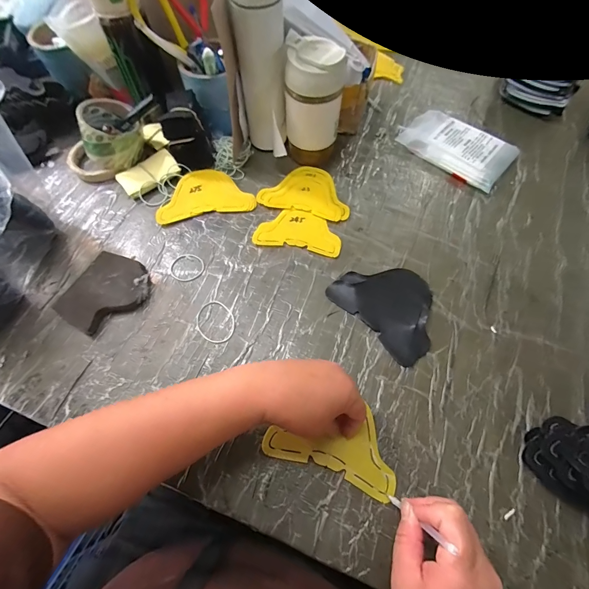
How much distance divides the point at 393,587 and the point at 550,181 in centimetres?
58.8

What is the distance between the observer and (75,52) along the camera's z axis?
1.639ft

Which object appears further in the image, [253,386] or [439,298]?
[439,298]

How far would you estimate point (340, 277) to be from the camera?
1.404 feet

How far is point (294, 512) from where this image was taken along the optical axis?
0.309 m

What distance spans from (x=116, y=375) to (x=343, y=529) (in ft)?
0.995

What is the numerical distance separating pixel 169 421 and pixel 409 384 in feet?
0.872

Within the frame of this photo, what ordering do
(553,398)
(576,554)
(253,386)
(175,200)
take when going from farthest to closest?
(175,200) > (553,398) > (576,554) > (253,386)

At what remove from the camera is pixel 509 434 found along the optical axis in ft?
1.115

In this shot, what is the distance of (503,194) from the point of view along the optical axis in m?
0.487

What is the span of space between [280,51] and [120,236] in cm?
34.2

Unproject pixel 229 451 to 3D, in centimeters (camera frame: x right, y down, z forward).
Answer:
(-7.1, 17.1, 33.5)

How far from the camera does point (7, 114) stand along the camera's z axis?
51.6cm

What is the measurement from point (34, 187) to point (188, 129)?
27.2 cm

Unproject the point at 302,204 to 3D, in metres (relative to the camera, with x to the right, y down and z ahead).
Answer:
(0.013, -0.141, 0.482)

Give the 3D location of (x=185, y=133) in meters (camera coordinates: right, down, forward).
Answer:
(-0.164, -0.242, 0.462)

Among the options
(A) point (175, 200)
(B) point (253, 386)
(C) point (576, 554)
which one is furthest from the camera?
(A) point (175, 200)

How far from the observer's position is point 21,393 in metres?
0.360

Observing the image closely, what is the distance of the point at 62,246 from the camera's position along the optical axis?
0.450 m

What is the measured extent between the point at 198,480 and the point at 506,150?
64.0cm

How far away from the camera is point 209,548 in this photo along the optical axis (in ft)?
1.030

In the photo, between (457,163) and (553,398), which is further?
(457,163)

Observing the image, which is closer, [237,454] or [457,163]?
[237,454]
